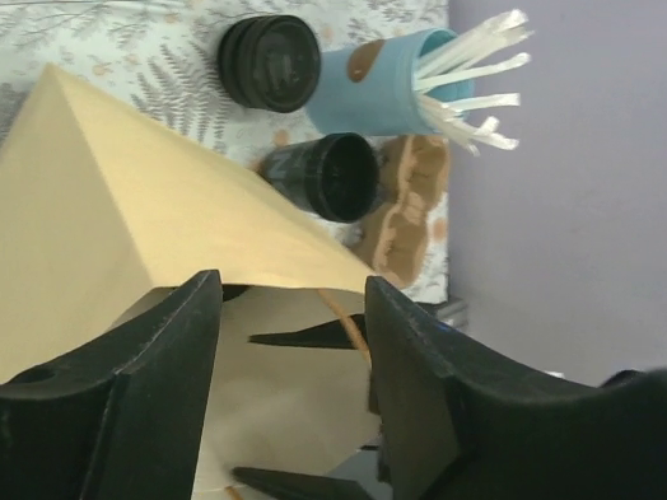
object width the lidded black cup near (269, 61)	10.3 centimeters
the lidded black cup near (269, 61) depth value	47.5 centimeters
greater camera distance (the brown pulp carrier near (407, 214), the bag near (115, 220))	the brown pulp carrier
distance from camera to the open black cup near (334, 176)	52.2 centimeters
